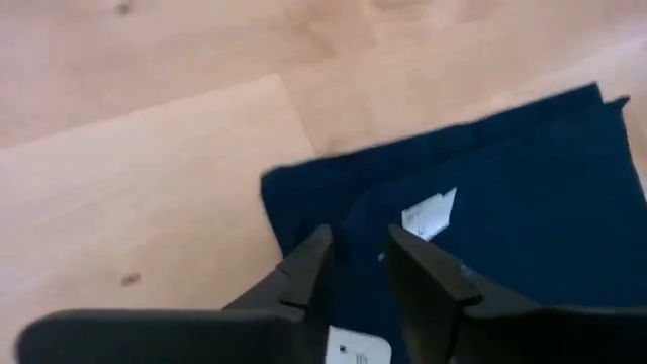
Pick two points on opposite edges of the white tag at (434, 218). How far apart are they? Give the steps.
Physical size ≈ 1.8 cm
Edges: (425, 199), (441, 230)
Size in the image = √((441 − 425)² + (230 − 199)²) = 35 px
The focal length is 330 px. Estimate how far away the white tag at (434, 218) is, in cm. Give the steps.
Depth = focal length × physical size / size in the image = 330 × 1.8 / 35 = 17.0 cm
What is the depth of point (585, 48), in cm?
23.9
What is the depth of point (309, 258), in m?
0.077
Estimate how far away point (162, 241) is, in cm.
11.9
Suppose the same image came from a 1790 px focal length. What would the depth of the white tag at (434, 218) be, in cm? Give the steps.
Depth = focal length × physical size / size in the image = 1790 × 1.8 / 35 = 92.1 cm
